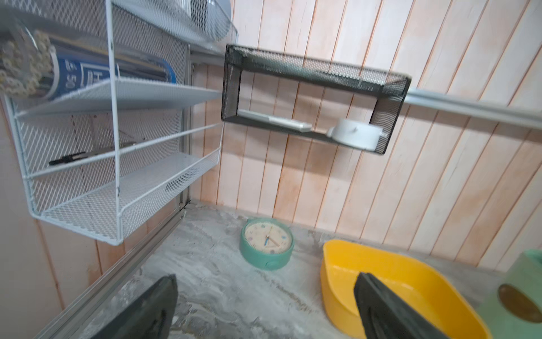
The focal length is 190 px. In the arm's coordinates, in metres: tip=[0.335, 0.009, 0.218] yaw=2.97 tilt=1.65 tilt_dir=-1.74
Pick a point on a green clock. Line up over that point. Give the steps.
Green clock: at (266, 246)
Where the gripper would land: below the image
Error right in the image ≈ 0.027 m
Error up in the image ≈ 0.243 m
Image right, in the arm's axes = (cos(yaw), sin(yaw)) = (cos(2.97), sin(2.97)) = (-0.985, 0.171)
Image up, in the arm's axes = (-sin(yaw), cos(yaw)) = (-0.171, -0.985)
Move = error right × image right + error up × image up = 0.027 × (-0.985, 0.171) + 0.243 × (-0.171, -0.985) = (-0.068, -0.235) m
New position = tip + move = (0.335, 0.009) + (-0.068, -0.235) = (0.267, -0.226) m
Length of the move = √((-0.068)² + (-0.235)²) = 0.245 m
Lined up before moving (within 0.02 m)? 0.245 ≥ 0.02, so no
